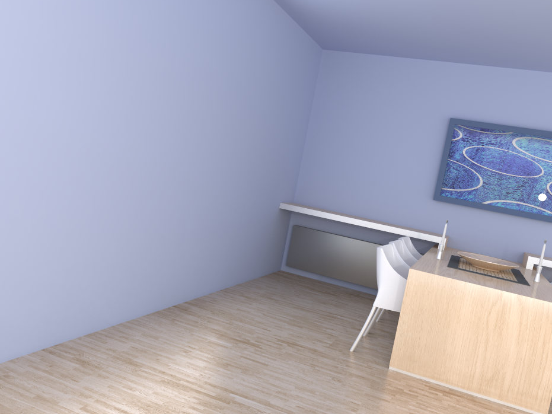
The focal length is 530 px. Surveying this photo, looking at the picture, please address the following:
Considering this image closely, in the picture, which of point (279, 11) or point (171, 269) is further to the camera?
point (279, 11)

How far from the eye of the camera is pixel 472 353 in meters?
3.46

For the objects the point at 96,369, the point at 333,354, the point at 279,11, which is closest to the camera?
the point at 96,369

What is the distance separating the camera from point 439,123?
5768 mm

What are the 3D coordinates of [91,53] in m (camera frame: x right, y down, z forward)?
(-0.98, -0.82, 2.80)

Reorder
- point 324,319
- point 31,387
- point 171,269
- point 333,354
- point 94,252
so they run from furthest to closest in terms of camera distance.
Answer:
point 324,319 > point 171,269 > point 333,354 > point 94,252 > point 31,387

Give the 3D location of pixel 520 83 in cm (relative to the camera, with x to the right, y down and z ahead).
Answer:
(255, -129, 548)

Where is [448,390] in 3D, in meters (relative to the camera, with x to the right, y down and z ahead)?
(1.13, 1.21, 3.46)

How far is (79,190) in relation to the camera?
9.61 ft

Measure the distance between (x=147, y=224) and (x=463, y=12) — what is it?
9.60ft

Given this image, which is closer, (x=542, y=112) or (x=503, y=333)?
(x=503, y=333)

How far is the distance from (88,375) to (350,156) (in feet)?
13.6

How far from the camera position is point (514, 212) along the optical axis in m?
5.43

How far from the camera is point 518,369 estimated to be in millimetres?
3364

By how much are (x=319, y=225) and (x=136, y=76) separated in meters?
3.52

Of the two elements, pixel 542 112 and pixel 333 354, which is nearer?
pixel 333 354

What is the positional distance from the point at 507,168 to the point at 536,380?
2713 millimetres

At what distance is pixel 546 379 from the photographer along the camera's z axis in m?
3.31

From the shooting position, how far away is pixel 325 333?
420 cm

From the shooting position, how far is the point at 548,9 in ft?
12.4

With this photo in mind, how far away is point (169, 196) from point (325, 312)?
193 centimetres

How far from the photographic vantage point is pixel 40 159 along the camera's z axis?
2626 millimetres

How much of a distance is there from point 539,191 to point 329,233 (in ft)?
7.38
